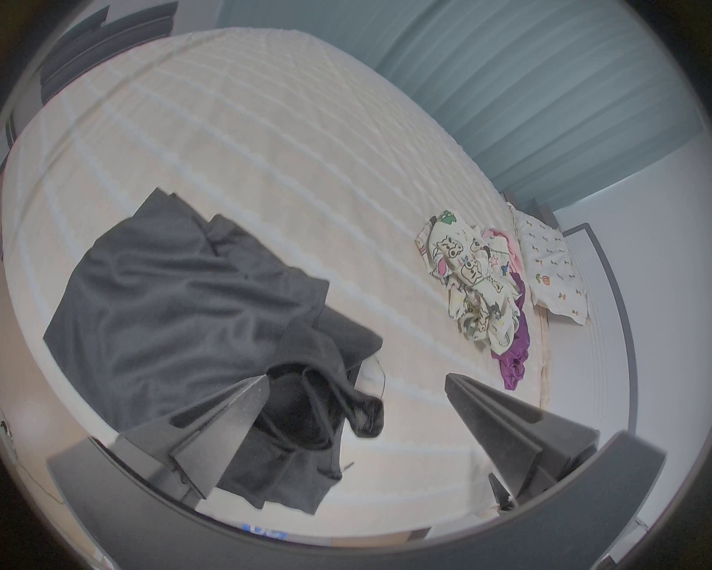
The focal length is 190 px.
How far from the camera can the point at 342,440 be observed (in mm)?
175

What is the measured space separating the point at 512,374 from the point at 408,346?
34.8 cm

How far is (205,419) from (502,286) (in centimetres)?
41.8

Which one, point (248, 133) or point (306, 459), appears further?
point (248, 133)

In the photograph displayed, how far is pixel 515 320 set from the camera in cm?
30.5

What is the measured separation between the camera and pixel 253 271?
168 mm

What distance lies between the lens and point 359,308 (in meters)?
0.23

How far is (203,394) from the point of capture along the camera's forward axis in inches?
4.60

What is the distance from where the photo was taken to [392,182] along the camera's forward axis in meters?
0.35

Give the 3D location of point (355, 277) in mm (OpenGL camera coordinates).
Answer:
(1, 10, -241)

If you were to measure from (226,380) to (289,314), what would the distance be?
80 mm

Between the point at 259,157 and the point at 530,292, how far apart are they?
3.276 feet

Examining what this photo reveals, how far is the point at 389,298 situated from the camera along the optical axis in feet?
0.85

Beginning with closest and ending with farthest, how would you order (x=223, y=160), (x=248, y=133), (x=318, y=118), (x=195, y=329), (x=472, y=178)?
1. (x=195, y=329)
2. (x=223, y=160)
3. (x=248, y=133)
4. (x=318, y=118)
5. (x=472, y=178)

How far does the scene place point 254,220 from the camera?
195 mm

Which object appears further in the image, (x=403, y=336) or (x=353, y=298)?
(x=403, y=336)

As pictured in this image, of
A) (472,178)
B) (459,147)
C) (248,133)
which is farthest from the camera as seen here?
(459,147)

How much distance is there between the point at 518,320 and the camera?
1.027 feet

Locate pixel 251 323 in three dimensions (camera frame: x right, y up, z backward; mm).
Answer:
(-90, -33, -153)

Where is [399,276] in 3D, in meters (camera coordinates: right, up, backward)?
(0.067, 0.013, -0.280)

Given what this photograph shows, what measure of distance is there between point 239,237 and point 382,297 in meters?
0.18

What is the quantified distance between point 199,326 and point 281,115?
0.35 m

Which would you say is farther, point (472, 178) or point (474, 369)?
point (472, 178)
